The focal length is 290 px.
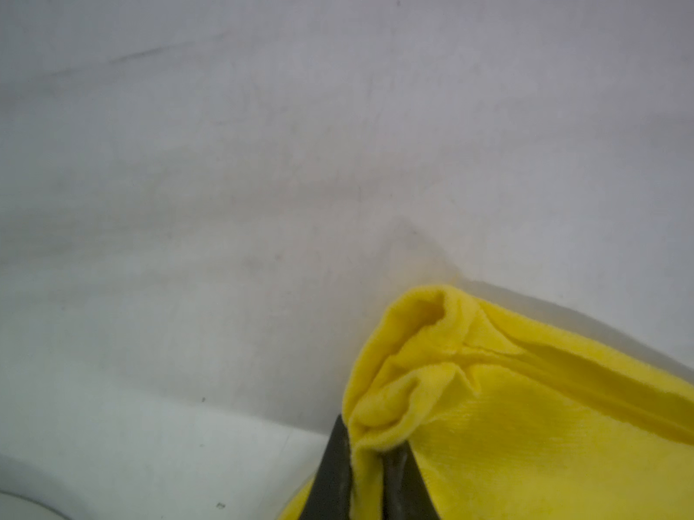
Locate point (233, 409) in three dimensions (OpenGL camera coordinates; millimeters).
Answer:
(-37, -46, -96)

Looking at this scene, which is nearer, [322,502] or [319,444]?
[322,502]

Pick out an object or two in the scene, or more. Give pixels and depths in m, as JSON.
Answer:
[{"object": "yellow trousers", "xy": [540, 450], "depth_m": 0.092}]

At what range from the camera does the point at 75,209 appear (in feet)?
0.266

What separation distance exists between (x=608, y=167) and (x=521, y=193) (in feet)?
0.077

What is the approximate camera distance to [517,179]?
0.252ft

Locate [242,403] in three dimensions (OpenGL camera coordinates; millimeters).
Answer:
(-34, -44, -96)

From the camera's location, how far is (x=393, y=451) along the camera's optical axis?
0.255ft

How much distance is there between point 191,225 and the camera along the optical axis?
82 millimetres

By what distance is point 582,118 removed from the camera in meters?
0.073

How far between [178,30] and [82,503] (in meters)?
0.146

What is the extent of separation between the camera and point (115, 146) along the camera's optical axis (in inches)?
3.04

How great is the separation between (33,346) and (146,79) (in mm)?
82

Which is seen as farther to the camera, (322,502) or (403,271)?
(403,271)

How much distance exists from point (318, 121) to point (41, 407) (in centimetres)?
11.9

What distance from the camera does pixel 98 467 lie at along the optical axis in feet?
0.332

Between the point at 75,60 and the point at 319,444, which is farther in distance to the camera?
the point at 319,444

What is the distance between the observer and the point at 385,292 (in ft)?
0.282
